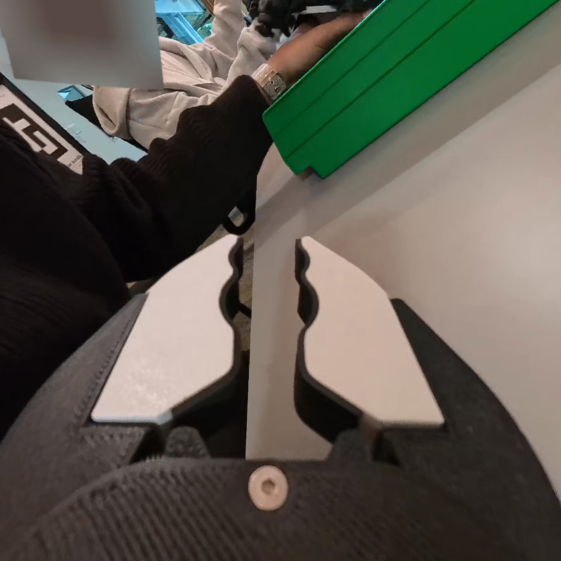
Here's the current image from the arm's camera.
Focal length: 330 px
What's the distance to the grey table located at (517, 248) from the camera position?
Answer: The grey table located at (517, 248) sits about 0.180 m away.
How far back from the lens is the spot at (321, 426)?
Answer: Maybe 0.077 m.
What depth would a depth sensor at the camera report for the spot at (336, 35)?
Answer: I'd estimate 0.362 m.
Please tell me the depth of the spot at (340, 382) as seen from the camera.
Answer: The spot at (340, 382) sits about 0.074 m away.
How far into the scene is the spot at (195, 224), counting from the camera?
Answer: Around 0.443 m.
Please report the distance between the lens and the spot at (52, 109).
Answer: Looks like 3.510 m.
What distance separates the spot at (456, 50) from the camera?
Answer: Depth: 0.293 m.
